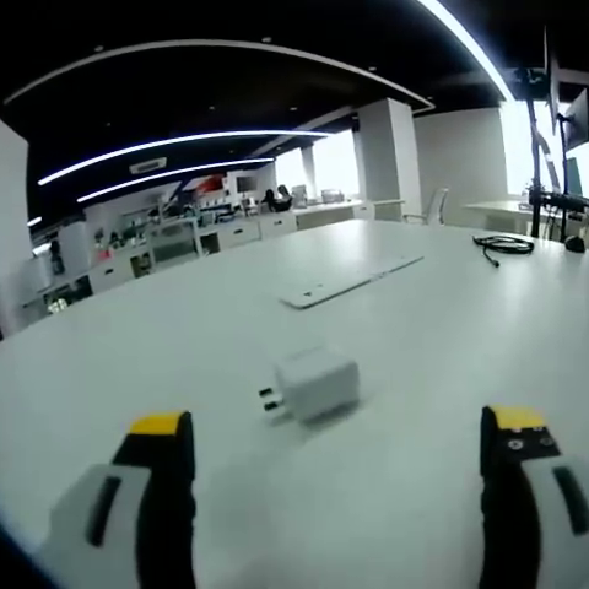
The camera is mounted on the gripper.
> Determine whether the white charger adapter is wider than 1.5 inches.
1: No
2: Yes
2
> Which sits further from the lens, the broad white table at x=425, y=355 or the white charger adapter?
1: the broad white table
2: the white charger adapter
1
